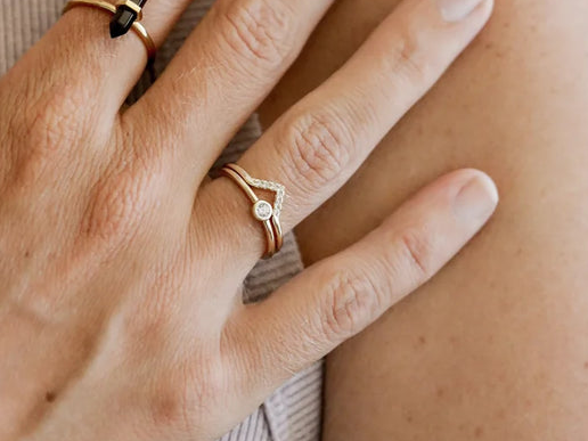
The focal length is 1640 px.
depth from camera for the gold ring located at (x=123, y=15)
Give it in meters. 0.333 meters
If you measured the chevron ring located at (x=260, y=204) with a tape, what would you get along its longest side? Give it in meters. 0.018 meters
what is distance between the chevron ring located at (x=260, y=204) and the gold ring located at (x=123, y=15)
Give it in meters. 0.047 meters
